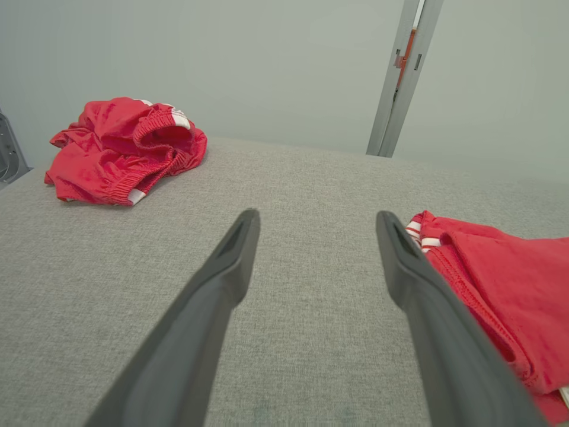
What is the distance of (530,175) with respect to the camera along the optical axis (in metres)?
0.751

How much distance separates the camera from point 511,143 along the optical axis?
2.323ft

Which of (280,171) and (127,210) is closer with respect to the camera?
(127,210)

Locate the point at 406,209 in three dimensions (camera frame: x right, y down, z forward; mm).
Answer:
(139, -5, 318)

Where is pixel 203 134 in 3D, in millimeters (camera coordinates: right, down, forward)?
(-109, -108, 399)

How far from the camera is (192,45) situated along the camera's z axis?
2.122 feet

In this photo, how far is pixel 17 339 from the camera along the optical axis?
188 millimetres

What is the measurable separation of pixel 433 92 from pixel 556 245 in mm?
558

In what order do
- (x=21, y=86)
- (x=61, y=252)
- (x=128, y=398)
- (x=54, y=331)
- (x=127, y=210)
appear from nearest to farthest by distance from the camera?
(x=128, y=398)
(x=54, y=331)
(x=61, y=252)
(x=127, y=210)
(x=21, y=86)

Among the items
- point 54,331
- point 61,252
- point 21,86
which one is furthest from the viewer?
point 21,86

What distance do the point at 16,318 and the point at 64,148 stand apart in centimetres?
21.8

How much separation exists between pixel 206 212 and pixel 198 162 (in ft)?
0.327

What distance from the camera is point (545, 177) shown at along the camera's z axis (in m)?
0.749

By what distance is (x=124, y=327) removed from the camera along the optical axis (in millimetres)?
198

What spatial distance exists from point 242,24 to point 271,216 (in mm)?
530

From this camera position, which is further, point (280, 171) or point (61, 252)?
point (280, 171)

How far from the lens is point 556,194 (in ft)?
1.305

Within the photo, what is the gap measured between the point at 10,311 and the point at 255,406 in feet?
0.581

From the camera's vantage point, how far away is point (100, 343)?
0.622 ft

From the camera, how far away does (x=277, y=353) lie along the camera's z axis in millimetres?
190

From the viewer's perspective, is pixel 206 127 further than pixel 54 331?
Yes

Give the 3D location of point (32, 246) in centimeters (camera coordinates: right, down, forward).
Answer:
(-20.8, 2.7, 24.9)

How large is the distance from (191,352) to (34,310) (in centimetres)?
20.7
